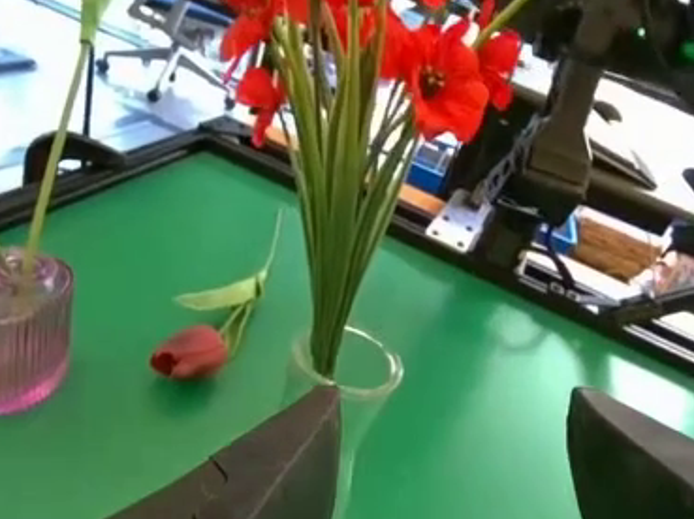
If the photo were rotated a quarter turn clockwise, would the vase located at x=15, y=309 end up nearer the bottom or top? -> top
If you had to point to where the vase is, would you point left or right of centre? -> left
